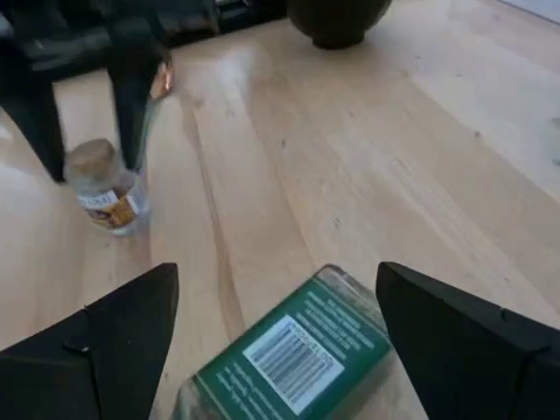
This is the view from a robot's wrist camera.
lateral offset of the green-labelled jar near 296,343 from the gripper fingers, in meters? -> 0.010m to the right
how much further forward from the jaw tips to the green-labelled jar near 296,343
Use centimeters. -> 1.6cm
